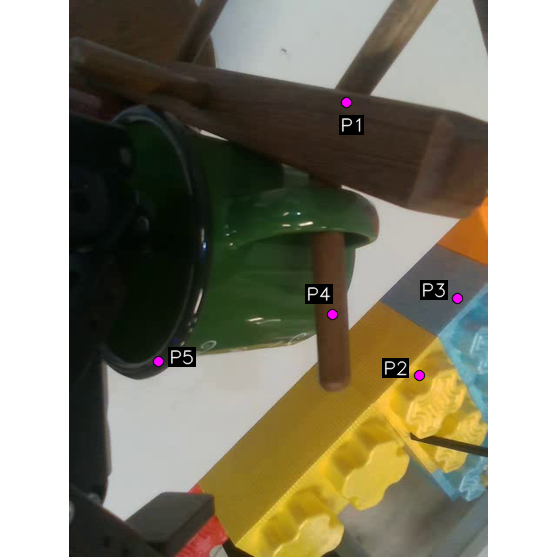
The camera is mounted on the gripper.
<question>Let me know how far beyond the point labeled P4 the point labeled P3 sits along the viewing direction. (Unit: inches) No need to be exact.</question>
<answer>27 in.</answer>
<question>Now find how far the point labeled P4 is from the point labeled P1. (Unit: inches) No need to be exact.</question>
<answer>2 in.</answer>
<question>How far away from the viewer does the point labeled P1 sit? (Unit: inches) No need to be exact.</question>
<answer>5 in.</answer>
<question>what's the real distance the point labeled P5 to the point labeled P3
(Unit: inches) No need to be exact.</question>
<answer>29 in.</answer>
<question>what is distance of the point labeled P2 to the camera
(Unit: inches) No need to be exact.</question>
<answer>32 in.</answer>
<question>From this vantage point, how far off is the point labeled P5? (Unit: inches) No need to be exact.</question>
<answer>6 in.</answer>
